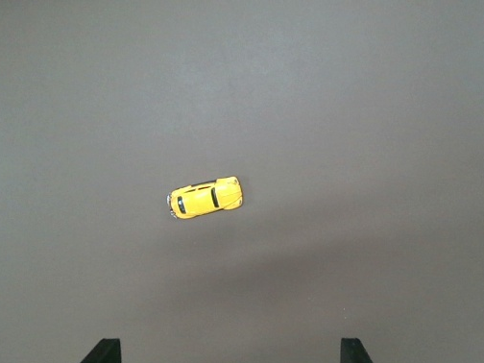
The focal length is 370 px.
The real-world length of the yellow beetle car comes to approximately 109 mm.
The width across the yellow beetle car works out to 47 mm.
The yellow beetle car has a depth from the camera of 535 mm.
